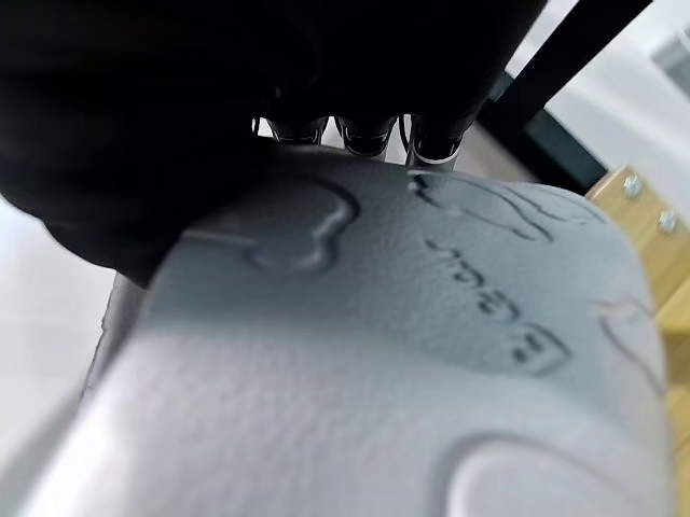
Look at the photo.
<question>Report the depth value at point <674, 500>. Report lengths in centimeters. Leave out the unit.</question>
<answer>6.1</answer>
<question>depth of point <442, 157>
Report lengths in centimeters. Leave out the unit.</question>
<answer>11.4</answer>
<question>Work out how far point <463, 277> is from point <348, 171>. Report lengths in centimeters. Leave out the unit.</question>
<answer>4.0</answer>
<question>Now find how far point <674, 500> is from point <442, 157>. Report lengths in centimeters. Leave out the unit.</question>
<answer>10.1</answer>
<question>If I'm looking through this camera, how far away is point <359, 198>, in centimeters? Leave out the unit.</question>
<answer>8.5</answer>
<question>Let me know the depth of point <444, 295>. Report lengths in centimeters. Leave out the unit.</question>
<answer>7.1</answer>
